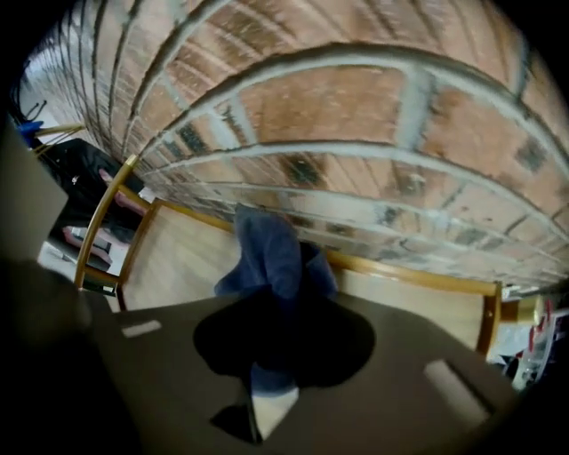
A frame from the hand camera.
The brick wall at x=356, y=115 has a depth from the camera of 0.06 m.
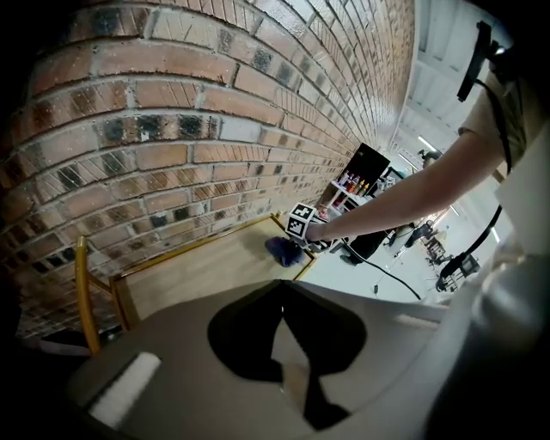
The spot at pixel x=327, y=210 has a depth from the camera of 1.32 m.
